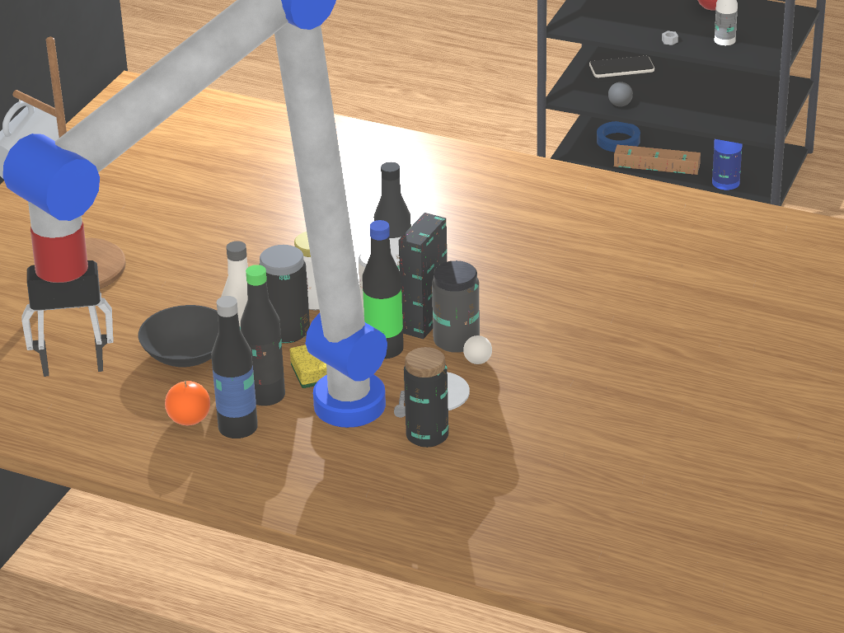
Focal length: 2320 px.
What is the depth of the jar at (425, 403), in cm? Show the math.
True size: about 15.4 cm
Endpoints: (424, 347), (427, 447)
Size in pixels = sqrt((427 - 424)^2 + (447 - 347)^2) = 100 px
Depth = focal length * true size / size in pixels = 2320 * 15.4 / 100 = 357.3 cm
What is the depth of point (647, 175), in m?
5.477
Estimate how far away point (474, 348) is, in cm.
361.0
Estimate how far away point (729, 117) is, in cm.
532.0
